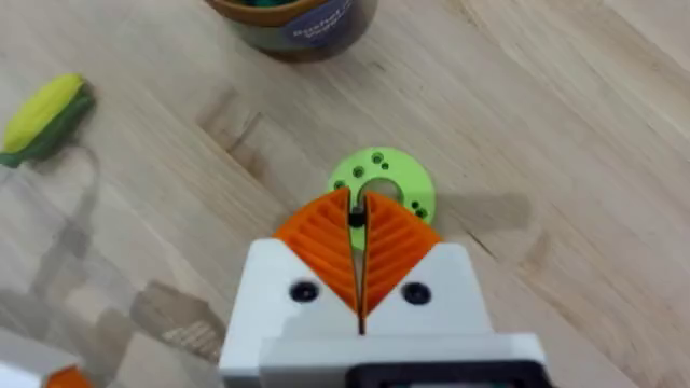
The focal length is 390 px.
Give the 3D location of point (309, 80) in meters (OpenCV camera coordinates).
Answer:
(-0.034, -0.094, 0.341)

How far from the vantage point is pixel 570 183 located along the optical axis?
13.08 inches

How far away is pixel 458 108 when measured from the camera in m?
0.337

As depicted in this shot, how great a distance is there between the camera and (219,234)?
1.110 feet

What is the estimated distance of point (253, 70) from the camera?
34.3cm

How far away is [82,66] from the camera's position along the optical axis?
1.140ft

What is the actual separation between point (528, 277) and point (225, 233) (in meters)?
0.259

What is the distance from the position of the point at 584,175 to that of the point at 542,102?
2.78 inches

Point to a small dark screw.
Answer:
(356, 216)

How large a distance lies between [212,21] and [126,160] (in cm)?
14.3

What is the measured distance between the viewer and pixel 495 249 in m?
0.332

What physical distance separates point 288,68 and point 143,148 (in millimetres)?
144

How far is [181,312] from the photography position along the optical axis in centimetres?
33.6

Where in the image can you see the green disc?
(380, 189)

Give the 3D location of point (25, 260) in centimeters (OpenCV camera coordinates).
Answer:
(-28.2, 6.3, 34.2)

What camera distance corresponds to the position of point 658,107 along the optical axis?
1.093 feet
